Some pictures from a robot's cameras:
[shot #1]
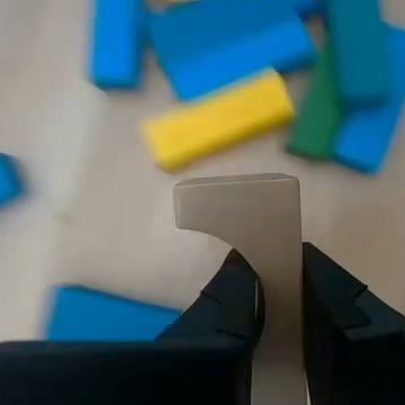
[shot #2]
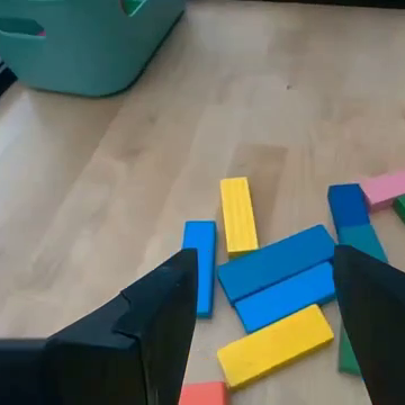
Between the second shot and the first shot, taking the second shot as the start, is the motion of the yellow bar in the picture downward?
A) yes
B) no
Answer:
B
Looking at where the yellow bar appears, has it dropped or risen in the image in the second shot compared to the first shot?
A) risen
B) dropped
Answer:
B
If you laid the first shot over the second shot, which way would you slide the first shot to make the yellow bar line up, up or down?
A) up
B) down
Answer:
B
